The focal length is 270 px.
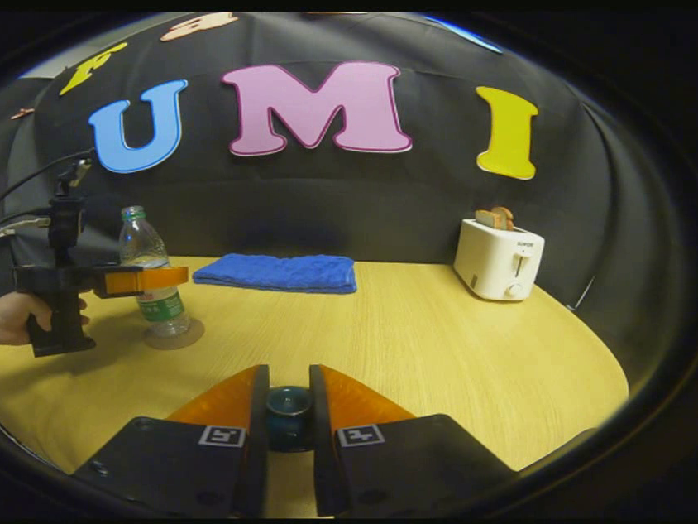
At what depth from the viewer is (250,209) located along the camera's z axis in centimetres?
58.1

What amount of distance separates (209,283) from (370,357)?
38.9cm

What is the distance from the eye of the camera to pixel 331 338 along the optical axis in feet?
1.209

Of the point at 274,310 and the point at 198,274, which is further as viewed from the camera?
the point at 198,274

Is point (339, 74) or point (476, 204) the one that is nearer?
point (339, 74)

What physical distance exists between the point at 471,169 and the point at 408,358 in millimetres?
485

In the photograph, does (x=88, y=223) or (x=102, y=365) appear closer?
(x=102, y=365)

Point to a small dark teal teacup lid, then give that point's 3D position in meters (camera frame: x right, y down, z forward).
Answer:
(291, 408), at (-0.022, 0.074, 0.100)

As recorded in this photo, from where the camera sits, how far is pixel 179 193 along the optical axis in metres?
0.540

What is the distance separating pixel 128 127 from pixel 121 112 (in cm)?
6.6

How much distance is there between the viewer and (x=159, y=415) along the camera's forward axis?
0.583 ft

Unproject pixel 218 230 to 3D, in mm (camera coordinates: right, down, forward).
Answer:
(-326, -95, 607)

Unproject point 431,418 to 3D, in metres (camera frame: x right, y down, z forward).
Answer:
(0.034, 0.062, 0.077)

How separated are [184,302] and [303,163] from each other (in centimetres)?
41.2

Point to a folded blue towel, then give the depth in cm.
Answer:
[279, 271], 55.1 cm

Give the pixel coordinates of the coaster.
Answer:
(191, 332)

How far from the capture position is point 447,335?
382 millimetres

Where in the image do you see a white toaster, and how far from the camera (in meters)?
[498, 257], 0.449 meters

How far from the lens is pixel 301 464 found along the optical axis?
0.443 feet

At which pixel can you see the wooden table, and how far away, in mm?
(418, 356), 333 mm

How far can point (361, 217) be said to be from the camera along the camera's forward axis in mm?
609

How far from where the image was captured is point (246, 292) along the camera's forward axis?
1.616 ft
